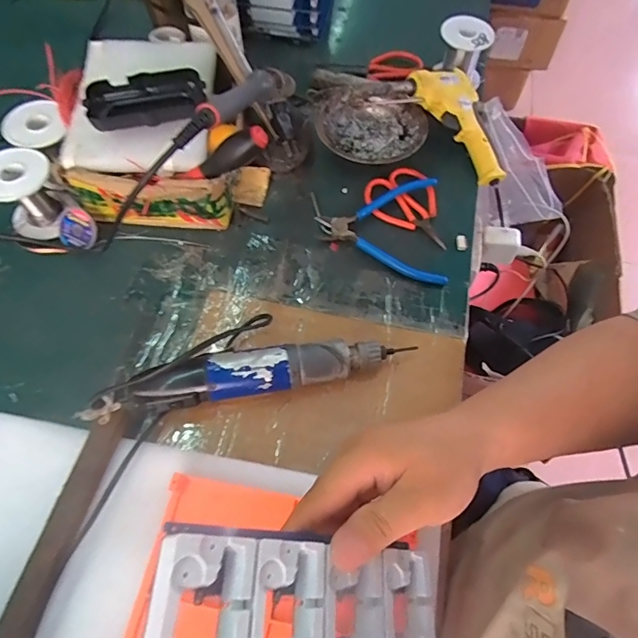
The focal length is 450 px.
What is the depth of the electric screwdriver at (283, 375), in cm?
39.8
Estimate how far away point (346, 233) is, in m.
0.486
